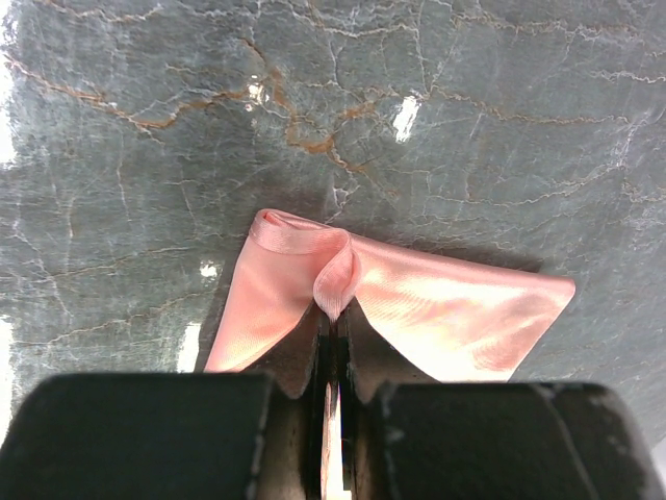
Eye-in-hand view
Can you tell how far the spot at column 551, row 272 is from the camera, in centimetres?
22.1cm.

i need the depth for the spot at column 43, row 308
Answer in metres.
0.125m.

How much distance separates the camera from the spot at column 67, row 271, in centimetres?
12.1cm.

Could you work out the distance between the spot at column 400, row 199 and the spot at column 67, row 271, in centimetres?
11.3cm.

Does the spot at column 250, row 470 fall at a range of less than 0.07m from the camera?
Yes.

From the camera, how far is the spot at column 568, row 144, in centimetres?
17.3cm.

